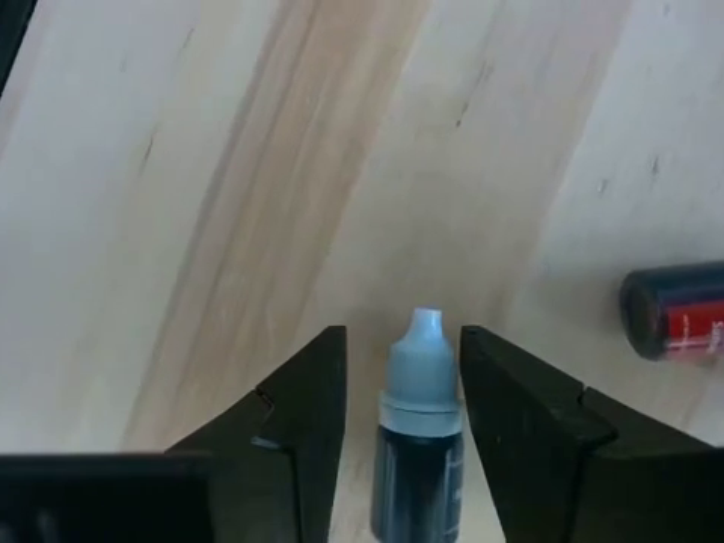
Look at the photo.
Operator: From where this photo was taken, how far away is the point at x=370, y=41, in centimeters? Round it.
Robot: 12 cm
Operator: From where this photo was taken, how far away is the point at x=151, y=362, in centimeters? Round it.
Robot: 12 cm
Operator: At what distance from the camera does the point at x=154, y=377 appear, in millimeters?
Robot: 124 mm
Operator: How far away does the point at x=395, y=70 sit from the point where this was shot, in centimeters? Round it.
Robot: 12 cm
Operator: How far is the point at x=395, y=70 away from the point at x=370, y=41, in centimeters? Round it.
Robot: 1 cm
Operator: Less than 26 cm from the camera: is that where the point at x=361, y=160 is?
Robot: Yes
